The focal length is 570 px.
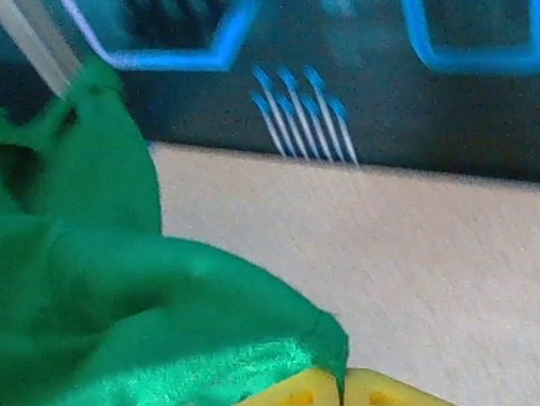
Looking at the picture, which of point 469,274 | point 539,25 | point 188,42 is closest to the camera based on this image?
point 539,25

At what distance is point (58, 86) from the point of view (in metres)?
0.859

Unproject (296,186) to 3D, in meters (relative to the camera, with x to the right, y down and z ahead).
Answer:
(0.034, -0.021, 0.716)

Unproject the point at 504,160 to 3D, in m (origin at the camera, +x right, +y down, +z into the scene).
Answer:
(0.254, -0.046, 0.589)

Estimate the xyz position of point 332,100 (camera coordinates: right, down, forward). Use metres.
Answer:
(0.073, -0.118, 0.652)

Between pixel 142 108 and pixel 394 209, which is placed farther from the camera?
pixel 142 108

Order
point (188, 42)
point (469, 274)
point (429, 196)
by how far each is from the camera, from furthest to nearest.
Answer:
1. point (188, 42)
2. point (429, 196)
3. point (469, 274)

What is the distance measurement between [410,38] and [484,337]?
0.949 ft

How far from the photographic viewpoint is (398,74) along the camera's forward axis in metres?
0.578

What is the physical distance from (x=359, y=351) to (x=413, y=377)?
5.8 cm

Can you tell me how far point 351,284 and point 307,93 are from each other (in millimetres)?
233

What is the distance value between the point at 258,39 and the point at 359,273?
284 millimetres

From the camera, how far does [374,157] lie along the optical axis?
2.255ft

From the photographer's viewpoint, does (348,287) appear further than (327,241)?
No

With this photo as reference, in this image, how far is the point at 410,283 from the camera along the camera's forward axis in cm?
55.3

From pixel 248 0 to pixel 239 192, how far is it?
24.5 centimetres

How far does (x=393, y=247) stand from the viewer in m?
0.593

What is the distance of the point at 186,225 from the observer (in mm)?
739

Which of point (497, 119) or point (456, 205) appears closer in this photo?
point (497, 119)

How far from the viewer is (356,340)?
1.746 feet

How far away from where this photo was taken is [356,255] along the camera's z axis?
0.603 meters

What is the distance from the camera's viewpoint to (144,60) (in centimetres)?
77.5

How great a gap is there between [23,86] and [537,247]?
2.324ft
